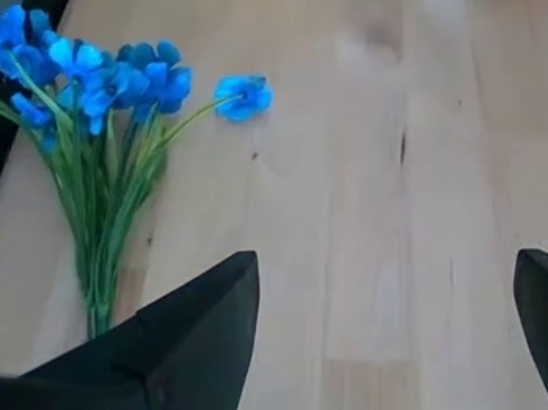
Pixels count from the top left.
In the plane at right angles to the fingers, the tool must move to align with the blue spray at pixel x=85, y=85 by 14.5 cm left and 1.2 cm up.
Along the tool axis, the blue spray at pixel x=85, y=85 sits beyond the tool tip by 18.1 cm.
